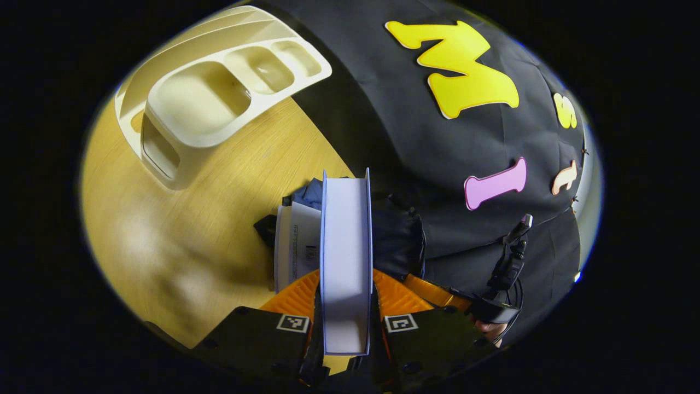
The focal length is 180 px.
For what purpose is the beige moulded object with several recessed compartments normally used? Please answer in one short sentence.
It is normally used to hold and sort small items in separate compartments.
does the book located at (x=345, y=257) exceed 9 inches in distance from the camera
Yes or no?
no
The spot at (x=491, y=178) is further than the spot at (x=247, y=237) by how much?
7.3 inches
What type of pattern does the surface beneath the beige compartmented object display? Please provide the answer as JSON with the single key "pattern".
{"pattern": "wood grain"}
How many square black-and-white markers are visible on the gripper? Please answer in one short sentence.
Two square black-and-white markers are visible on the gripper.
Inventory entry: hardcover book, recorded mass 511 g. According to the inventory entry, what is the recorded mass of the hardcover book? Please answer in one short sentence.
The recorded mass of the hardcover book is 511 g.
